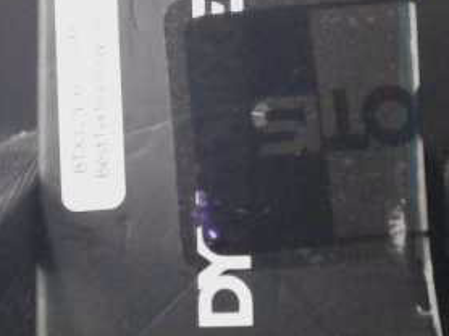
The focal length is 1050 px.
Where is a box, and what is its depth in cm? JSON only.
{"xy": [233, 188], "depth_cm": 12.7}
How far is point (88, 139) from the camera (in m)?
0.130
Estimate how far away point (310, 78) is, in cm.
12.8
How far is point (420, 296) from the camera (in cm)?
12.3
